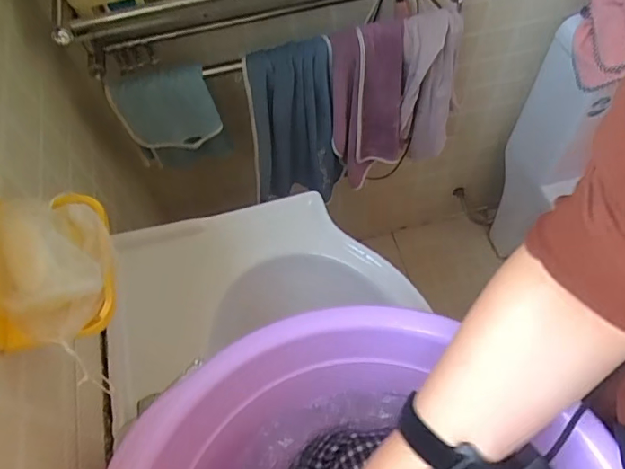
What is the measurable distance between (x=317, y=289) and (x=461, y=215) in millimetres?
886

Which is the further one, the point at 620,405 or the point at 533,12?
the point at 533,12

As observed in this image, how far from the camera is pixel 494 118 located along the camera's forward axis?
3.885 ft

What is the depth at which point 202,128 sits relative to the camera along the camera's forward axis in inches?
31.58

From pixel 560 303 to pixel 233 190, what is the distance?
91.4cm

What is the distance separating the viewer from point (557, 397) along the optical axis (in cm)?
31.7

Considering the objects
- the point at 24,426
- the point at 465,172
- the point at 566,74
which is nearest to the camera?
the point at 24,426

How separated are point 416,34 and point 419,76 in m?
0.069

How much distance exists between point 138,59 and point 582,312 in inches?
28.22

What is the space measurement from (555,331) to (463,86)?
0.857 metres

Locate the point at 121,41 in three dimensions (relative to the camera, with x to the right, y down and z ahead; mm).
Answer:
(-277, -280, 726)

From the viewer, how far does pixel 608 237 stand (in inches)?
10.00

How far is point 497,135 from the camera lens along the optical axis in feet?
4.086

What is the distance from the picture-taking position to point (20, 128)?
0.547 metres

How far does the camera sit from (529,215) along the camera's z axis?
51.68 inches

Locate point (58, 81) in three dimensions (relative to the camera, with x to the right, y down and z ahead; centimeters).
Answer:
(-37.8, -22.8, 74.5)

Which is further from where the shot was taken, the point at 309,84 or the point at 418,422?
the point at 309,84

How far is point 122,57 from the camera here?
75.9 centimetres

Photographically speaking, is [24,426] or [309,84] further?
[309,84]

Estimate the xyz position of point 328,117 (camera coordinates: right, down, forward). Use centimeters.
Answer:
(2.7, -19.9, 84.7)

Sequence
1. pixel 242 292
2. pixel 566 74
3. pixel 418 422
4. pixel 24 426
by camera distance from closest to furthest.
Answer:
pixel 418 422
pixel 24 426
pixel 242 292
pixel 566 74

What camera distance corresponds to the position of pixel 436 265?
4.585 ft

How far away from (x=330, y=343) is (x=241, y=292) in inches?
10.16
